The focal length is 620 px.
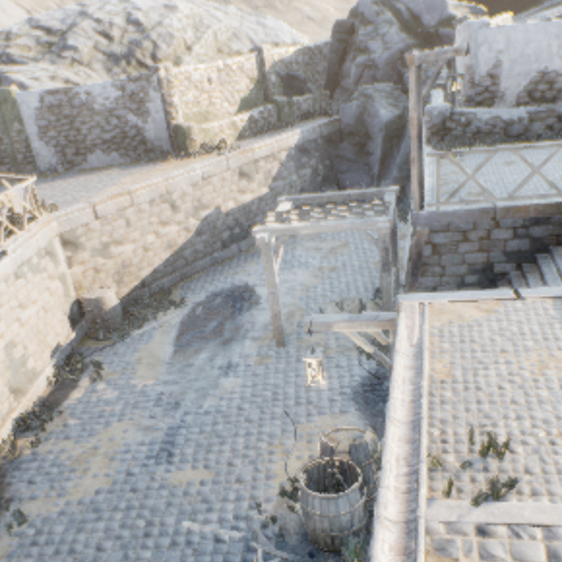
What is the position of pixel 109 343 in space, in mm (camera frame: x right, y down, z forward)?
(-4868, 1877, 17512)

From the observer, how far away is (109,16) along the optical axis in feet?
115

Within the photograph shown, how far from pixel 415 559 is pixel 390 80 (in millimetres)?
25751

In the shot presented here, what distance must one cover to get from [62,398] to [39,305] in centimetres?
271

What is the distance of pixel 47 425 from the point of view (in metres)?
13.7

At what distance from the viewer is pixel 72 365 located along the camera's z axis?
16.2 meters

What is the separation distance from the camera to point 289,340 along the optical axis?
1618 cm

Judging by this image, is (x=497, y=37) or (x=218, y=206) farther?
(x=218, y=206)

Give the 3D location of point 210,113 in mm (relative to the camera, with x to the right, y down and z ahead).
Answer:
(-2913, -6609, 26967)

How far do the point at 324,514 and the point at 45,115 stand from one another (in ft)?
70.7

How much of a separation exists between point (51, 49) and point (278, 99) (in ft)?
38.9

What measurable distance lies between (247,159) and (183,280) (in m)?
5.30

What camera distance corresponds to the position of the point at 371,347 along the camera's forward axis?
32.3 feet

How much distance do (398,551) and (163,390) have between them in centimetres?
1056

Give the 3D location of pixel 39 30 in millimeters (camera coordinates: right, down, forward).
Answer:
(-12408, -12492, 34479)

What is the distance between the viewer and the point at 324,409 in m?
12.8

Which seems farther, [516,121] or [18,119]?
[18,119]

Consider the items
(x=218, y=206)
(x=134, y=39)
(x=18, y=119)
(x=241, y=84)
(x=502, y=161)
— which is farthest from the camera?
(x=134, y=39)

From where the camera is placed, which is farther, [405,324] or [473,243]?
[473,243]

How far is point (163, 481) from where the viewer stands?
11.2m

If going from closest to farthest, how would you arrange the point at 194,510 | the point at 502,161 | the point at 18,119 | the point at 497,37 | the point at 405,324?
the point at 405,324
the point at 194,510
the point at 502,161
the point at 497,37
the point at 18,119

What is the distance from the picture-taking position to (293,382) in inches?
553

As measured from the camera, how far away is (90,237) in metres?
18.8
